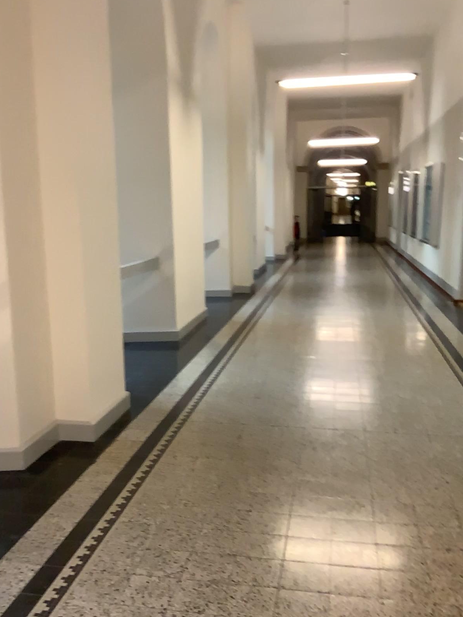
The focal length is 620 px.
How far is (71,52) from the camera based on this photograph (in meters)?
3.72

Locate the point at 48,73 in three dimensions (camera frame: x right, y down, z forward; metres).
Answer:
(-1.07, -1.37, 3.63)

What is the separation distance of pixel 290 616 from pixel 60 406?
221 centimetres

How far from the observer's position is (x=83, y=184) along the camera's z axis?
12.8 feet

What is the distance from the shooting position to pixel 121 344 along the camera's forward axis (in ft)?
15.4

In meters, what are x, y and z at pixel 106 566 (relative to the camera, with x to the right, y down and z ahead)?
(-0.53, 1.09, 2.62)

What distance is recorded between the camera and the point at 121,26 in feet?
16.2

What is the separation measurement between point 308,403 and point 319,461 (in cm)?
103

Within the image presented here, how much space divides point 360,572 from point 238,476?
1054 millimetres

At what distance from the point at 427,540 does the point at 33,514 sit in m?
1.89

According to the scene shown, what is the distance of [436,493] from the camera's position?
3268 mm

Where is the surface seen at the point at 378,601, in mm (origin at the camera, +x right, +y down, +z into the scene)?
(558, 1116, 2382)

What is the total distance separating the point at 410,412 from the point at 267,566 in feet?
7.28

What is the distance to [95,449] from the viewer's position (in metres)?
3.91

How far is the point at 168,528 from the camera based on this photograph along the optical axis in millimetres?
2926

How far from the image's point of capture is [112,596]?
242 cm

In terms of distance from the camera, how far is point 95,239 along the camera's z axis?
4.12 metres
